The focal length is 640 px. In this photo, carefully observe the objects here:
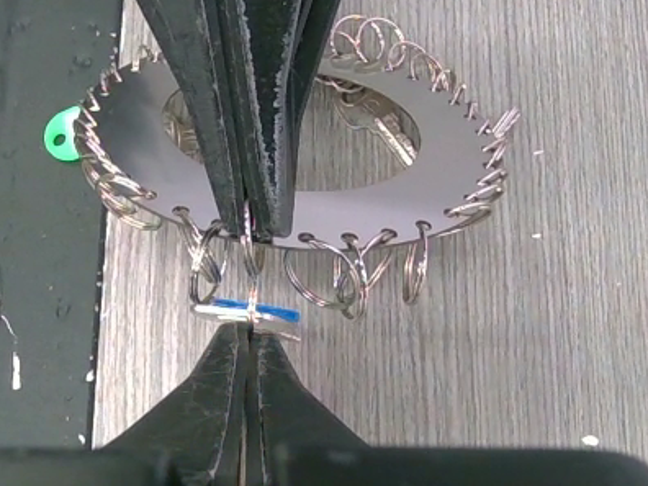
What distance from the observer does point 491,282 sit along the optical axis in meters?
0.258

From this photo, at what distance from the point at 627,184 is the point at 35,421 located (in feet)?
0.827

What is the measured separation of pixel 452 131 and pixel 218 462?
6.36 inches

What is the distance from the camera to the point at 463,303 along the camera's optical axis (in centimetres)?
25.5

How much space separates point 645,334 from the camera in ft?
0.846

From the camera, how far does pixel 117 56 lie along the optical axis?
26.6 centimetres

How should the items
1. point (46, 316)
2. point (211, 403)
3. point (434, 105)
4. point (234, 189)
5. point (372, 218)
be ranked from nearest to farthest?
1. point (211, 403)
2. point (234, 189)
3. point (372, 218)
4. point (434, 105)
5. point (46, 316)

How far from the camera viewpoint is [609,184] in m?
0.269

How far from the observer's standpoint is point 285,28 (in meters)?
0.118

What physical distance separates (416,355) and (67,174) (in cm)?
15.8

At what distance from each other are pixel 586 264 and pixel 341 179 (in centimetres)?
10.2

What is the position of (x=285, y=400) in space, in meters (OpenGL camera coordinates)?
(-0.006, -0.024, -0.098)

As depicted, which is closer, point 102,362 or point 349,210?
point 349,210

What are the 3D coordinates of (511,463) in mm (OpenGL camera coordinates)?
(10, -12, -35)

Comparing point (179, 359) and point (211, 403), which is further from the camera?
point (179, 359)

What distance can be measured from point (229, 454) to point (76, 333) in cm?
18.8

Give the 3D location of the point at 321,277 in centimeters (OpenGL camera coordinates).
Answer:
(-0.1, -1.4, -25.1)

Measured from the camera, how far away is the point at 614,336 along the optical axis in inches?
10.11

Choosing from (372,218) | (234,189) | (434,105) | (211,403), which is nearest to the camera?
(211,403)

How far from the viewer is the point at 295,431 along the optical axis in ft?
0.278

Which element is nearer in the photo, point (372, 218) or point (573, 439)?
point (372, 218)

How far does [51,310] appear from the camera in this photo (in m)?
0.244

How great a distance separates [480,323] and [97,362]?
0.150m
